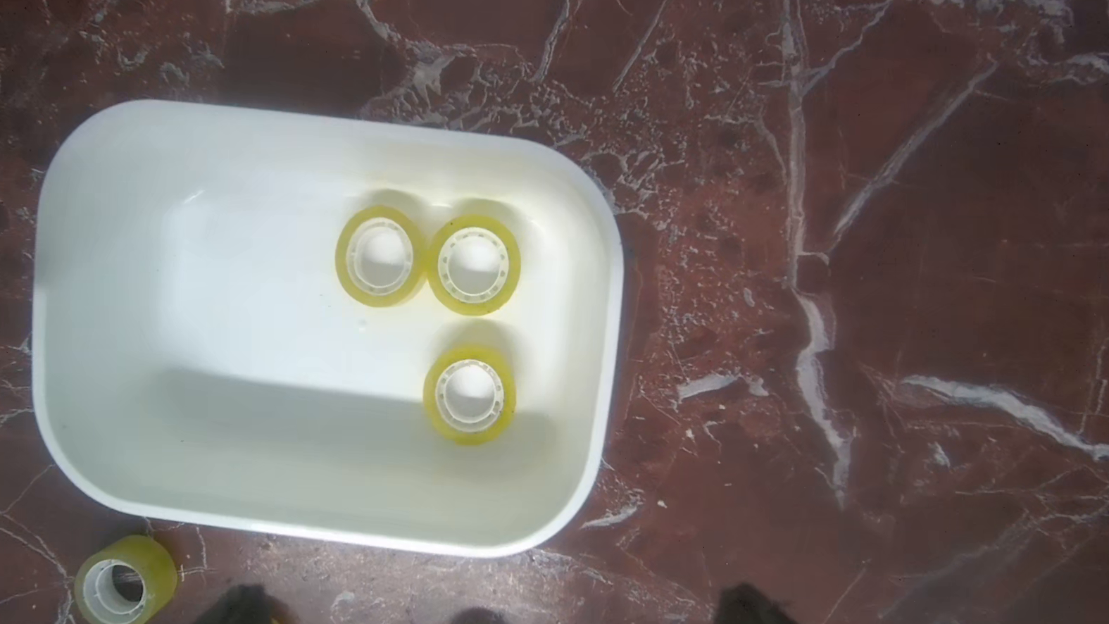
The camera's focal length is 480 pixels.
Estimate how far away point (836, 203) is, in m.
0.25
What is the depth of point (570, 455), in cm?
22.4
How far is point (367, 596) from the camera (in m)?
0.28
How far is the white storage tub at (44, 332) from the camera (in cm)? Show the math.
Physical size: about 24.7 cm
Edge pixels: (33, 297), (616, 361)
Size in the image = sqrt((616 - 33)^2 + (361 - 297)^2) = 587 px
Distance = focal length * physical size / size in the image = 480 * 24.7 / 587 = 20.2 cm
